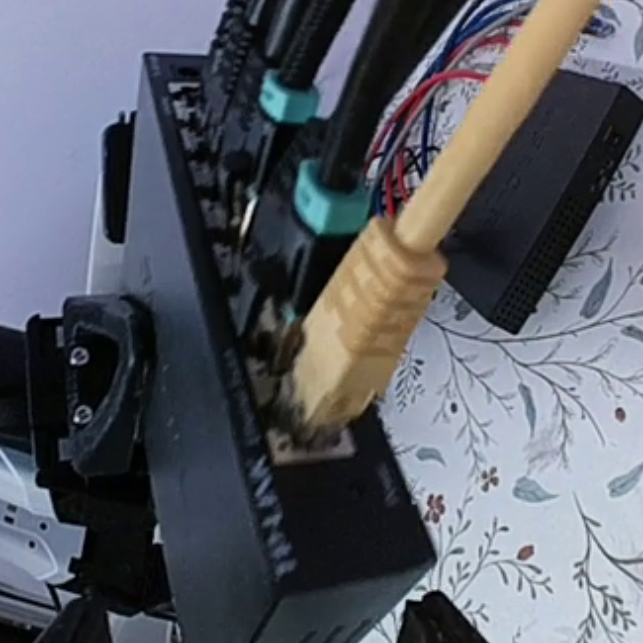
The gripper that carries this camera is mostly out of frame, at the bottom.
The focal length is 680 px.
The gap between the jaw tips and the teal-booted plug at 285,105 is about 8.3 centimetres.
